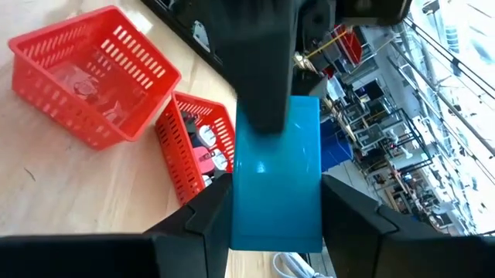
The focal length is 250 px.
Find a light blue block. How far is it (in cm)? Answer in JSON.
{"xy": [277, 165], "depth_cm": 9.5}
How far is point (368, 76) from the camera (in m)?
5.01
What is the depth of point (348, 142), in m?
3.25
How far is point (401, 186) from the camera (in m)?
4.86
